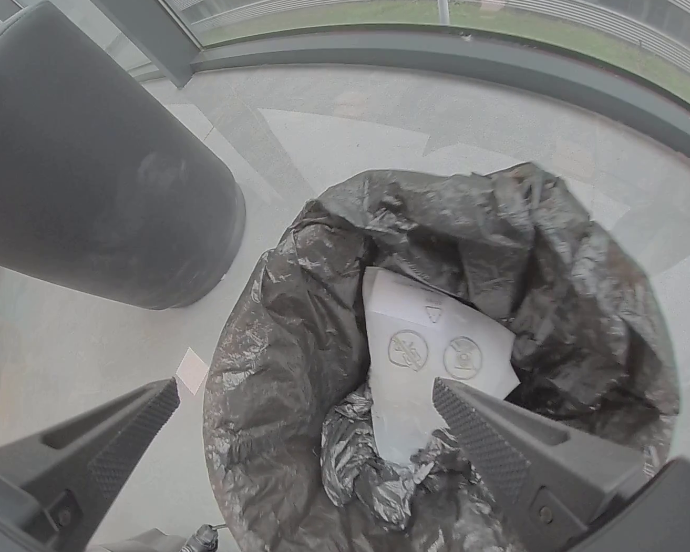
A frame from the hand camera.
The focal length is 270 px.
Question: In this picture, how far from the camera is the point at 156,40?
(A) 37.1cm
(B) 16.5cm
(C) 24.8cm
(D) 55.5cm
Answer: D

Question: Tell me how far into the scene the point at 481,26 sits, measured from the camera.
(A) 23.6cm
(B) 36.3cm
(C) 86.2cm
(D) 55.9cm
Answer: B

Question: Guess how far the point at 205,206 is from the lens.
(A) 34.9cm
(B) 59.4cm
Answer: A

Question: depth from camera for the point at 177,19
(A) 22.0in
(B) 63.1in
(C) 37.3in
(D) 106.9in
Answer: A

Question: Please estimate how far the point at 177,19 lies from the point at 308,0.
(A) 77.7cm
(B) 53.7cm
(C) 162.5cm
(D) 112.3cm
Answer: B

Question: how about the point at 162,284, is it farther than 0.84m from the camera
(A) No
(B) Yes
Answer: A

